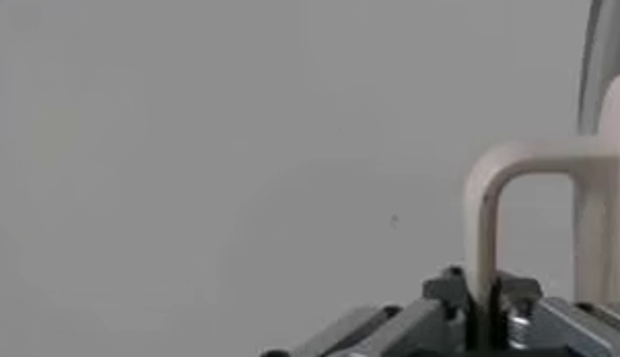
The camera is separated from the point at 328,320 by 56 cm.
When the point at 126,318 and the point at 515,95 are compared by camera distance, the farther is the point at 126,318.
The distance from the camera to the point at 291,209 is 54 cm.
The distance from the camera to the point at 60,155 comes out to 57 cm.
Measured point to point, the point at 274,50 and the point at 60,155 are 19 cm apart.
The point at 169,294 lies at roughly 58 cm from the camera.
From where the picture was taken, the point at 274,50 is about 51 cm away.
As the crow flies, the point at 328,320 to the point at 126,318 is 17 cm.
